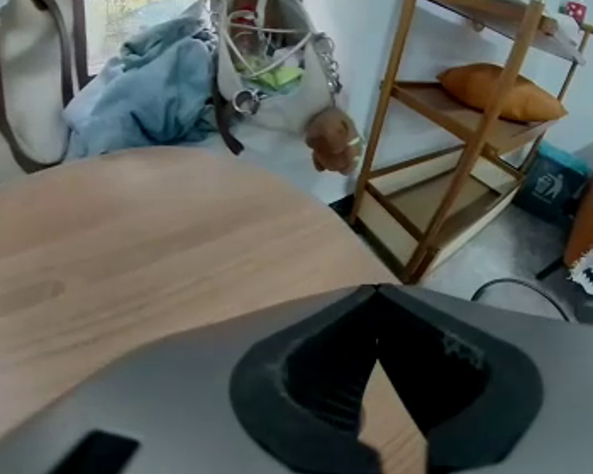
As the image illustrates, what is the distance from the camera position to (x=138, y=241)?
0.646 feet

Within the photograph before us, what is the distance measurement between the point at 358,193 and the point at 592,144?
3.633ft

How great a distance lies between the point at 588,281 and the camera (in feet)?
1.373

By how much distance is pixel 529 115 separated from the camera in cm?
43.4

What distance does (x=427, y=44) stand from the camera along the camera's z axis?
1.450ft

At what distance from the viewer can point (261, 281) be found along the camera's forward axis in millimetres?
184

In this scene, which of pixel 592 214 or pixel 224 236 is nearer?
pixel 224 236

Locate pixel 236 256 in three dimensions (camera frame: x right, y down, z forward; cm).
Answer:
(-4.3, 1.4, 19.5)

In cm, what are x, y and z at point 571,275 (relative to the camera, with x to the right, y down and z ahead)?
(68.8, 15.7, 44.1)

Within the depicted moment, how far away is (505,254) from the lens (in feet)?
2.334

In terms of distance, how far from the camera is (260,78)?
0.928 feet

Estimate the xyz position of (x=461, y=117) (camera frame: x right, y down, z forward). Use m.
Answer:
(0.339, -0.241, 0.417)

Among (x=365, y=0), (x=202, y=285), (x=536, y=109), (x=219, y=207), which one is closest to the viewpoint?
(x=202, y=285)

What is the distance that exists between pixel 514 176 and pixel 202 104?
3.440ft

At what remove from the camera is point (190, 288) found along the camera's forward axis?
0.178 meters

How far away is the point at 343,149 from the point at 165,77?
26.7 centimetres

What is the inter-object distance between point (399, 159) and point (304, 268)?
2.176 ft

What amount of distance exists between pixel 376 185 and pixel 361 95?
0.321 meters

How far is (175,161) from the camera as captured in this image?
0.255 metres

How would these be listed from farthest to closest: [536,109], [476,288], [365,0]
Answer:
[476,288] → [536,109] → [365,0]

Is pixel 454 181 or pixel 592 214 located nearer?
pixel 454 181

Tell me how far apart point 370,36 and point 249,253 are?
17.32 inches

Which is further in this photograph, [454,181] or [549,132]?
[549,132]
